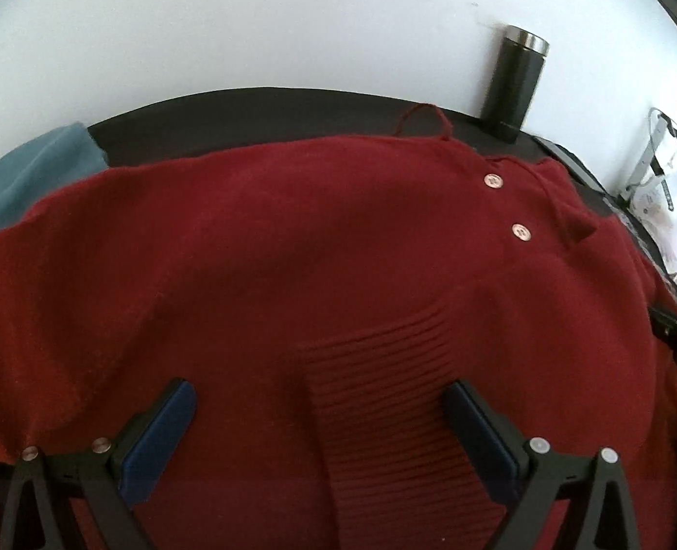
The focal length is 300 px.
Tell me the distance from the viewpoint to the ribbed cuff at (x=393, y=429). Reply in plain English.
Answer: Somewhere near 9.2 cm.
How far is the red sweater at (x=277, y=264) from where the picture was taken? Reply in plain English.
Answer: 11.6 cm or so.
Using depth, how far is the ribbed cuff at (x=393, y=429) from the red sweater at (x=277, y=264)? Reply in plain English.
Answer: 7.6 cm or so.
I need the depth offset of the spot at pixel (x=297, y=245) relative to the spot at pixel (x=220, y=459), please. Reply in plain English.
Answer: 4.0 cm more distance.
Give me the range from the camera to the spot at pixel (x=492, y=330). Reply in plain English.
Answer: Maybe 11.1 cm.
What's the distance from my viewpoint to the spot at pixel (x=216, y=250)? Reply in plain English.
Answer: Looks like 11.2 cm.
